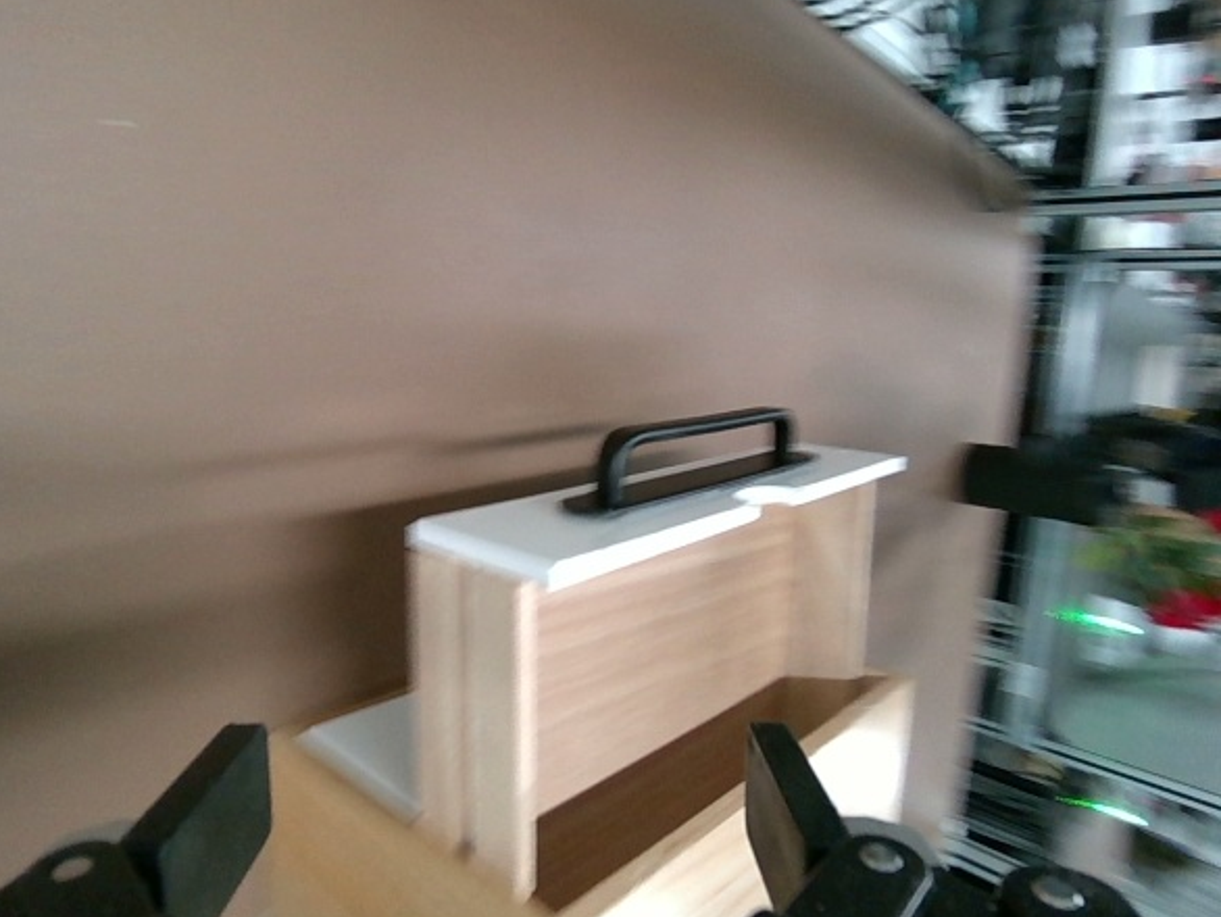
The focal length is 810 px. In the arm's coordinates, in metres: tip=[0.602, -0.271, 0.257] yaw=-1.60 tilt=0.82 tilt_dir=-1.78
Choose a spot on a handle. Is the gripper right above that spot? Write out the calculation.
Handle: pixel (611, 465)
Where the gripper would land: (86, 496)
Offset right in the picture ≈ 0.186 m
Offset up in the picture ≈ -0.003 m
Picture right, in the arm's axes = (cos(yaw), sin(yaw)) = (cos(-1.60), sin(-1.60)) = (-0.029, -1.000)
Picture up, in the arm's axes = (-sin(yaw), cos(yaw)) = (1.000, -0.029)
Move = offset right × picture right + offset up × picture up = 0.186 × (-0.029, -1.000) + (-0.003) × (1.000, -0.029) = (-0.008, -0.186) m
Target = tip + move = (0.602, -0.271) + (-0.008, -0.186) = (0.594, -0.457) m
Length of the move = √((-0.008)² + (-0.186)²) = 0.186 m
Lined up (within 0.02 m)? 0.186 ≥ 0.02, so no
